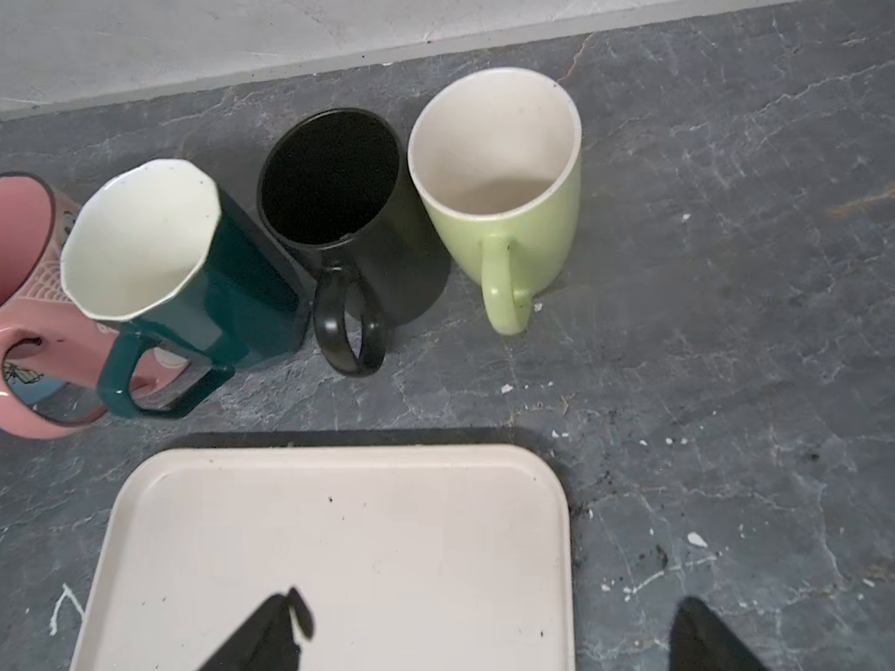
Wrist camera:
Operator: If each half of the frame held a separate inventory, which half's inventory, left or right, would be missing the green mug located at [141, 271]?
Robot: right
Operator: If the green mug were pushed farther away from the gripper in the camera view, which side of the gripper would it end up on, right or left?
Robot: left
